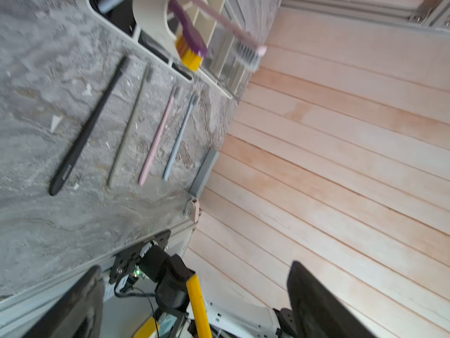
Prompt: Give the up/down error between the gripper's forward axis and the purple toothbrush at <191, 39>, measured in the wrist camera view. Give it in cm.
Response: Up by 8.1 centimetres.

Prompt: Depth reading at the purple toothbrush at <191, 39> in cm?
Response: Approximately 13.4 centimetres.

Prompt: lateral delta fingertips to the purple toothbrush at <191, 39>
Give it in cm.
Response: Left by 0.3 centimetres.

